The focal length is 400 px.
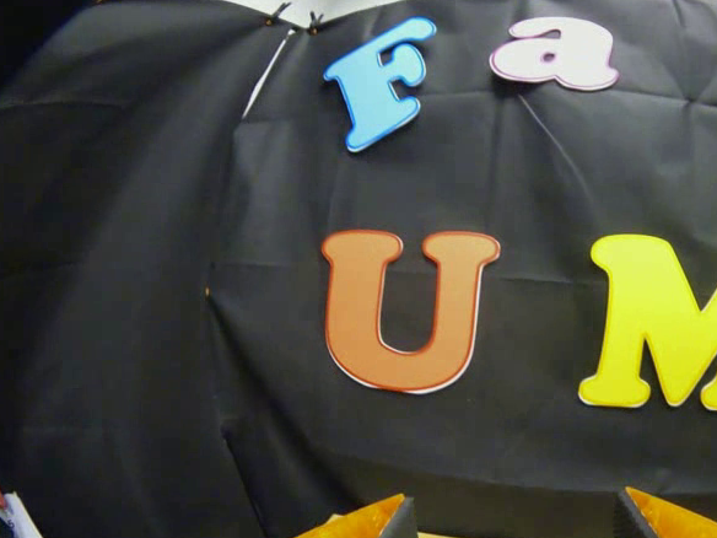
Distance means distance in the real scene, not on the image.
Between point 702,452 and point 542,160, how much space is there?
1.885ft

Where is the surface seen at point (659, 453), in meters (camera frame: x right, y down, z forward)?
(0.418, 0.302, 0.376)

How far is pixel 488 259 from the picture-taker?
1.797ft

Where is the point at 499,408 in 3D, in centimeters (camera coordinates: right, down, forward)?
(19.9, 23.3, 51.1)

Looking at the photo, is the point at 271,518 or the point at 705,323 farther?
the point at 271,518

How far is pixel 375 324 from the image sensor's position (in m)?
0.624

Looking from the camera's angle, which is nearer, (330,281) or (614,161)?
(614,161)

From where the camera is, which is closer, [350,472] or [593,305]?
[593,305]

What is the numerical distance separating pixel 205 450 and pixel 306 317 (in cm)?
39.5

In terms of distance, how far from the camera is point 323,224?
71.3cm

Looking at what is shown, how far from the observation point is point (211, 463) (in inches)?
27.64

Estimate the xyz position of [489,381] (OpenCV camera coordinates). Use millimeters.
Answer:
(186, 186, 522)

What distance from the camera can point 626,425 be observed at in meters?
0.411

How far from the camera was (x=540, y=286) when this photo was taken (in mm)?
500

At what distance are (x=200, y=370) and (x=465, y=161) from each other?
65.9cm

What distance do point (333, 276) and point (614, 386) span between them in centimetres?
49.0

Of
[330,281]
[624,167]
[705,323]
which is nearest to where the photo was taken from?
[705,323]

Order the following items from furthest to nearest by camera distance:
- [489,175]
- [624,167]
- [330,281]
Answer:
[330,281], [489,175], [624,167]

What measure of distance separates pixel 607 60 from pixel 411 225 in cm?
46.8

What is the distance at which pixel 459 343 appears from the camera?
551 mm

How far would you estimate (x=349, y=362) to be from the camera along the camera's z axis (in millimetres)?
637

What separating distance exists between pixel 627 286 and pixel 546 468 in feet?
1.115

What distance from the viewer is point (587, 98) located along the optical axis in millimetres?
493
